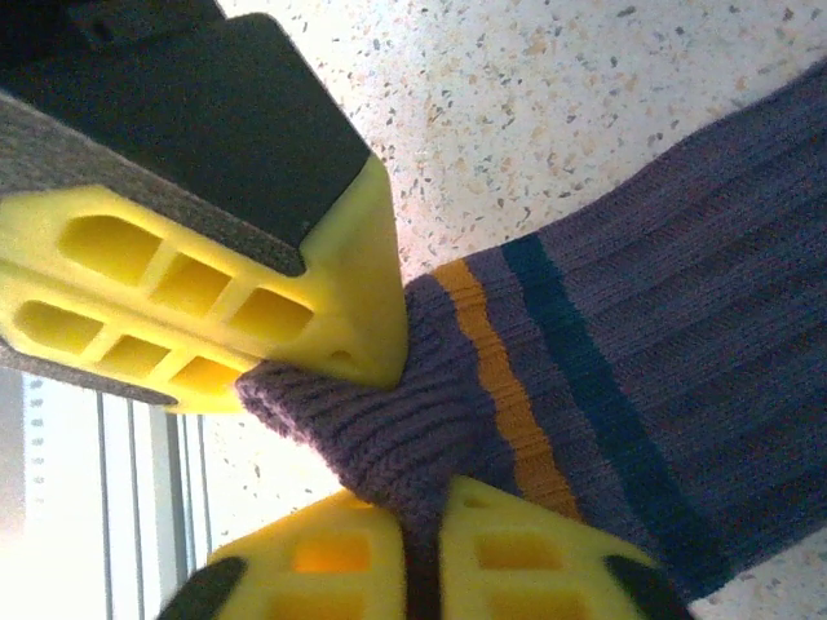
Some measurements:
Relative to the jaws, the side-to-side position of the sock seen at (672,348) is 0.051 metres to the right.
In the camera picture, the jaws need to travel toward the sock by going up.
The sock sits 0.104 metres from the camera.
